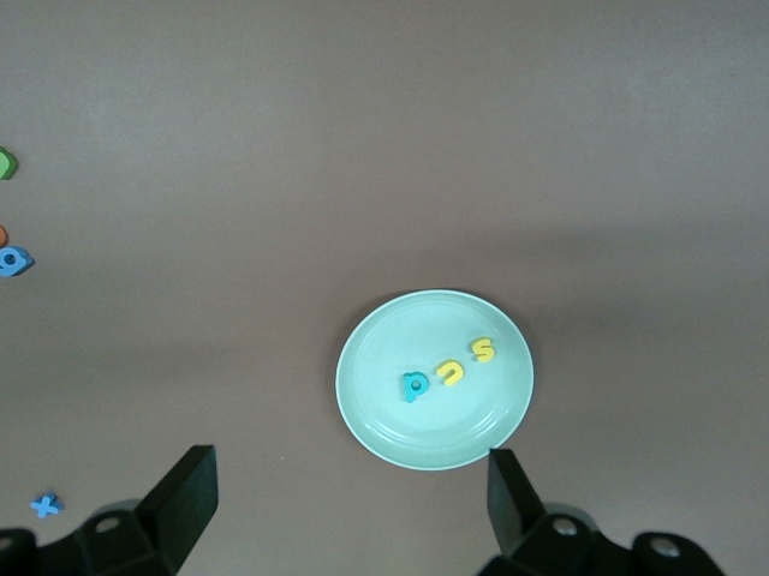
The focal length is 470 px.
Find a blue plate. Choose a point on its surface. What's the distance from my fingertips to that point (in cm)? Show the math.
Where the fingertips would meet: pixel (356, 458), depth ≈ 16.4 cm
Blue plate: pixel (421, 423), depth ≈ 49.8 cm
Ahead = object depth − fingertip depth = 49.8 − 16.4 = 33.4 cm
Right of the fingertips ≈ 4.7 cm
Down from the fingertips ≈ 8.3 cm
Total distance = √(ahead² + right² + down²) = √(33.4² + 4.7² + 8.3²) = 34.7 cm
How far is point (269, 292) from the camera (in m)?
0.462
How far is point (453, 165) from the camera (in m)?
0.433
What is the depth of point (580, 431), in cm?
50.9
